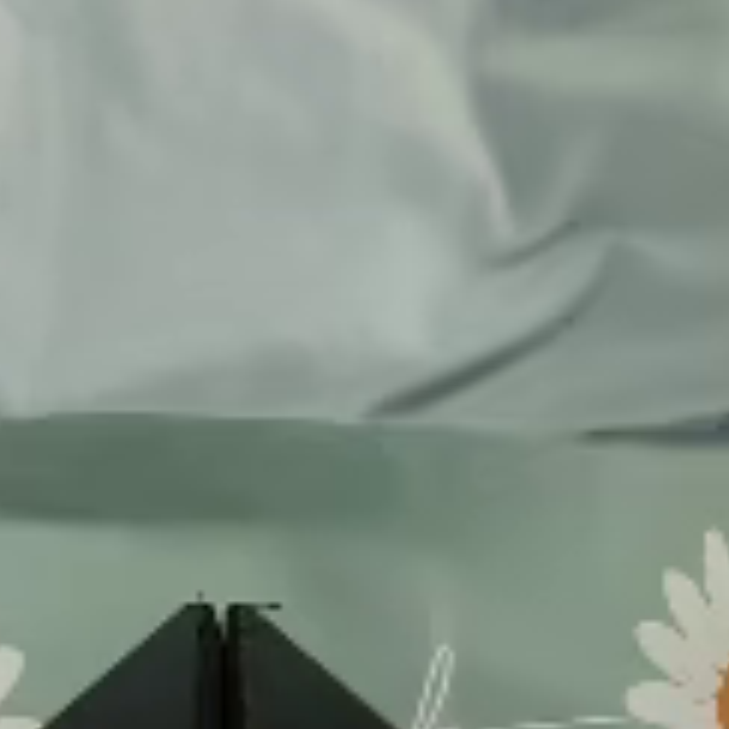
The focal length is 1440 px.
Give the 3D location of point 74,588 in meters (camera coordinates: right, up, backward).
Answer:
(-0.072, -0.056, -0.352)

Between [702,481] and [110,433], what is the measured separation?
0.693 ft

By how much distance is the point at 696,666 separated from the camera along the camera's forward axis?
1.545 ft

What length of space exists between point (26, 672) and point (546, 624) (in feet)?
0.547

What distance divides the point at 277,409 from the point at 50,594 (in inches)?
3.18

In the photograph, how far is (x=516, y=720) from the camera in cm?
42.8

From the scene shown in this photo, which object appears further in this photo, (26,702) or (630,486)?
(630,486)

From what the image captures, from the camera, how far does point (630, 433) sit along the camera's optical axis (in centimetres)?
46.3

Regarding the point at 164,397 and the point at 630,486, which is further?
the point at 630,486

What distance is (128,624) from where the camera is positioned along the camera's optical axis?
14.15 inches

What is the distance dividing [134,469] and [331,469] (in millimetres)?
60

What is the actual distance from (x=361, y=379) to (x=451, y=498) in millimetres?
49

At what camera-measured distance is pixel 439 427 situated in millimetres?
421

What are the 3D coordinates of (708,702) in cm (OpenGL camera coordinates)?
(11.1, -11.0, -47.2)

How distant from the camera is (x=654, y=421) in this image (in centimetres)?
46.7

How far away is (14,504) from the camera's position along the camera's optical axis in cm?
34.5

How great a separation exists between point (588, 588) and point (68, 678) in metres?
0.173

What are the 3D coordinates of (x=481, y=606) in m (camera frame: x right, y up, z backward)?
(0.034, -0.071, -0.424)

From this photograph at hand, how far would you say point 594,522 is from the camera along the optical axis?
0.452 meters

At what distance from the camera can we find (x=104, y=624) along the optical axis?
0.356m
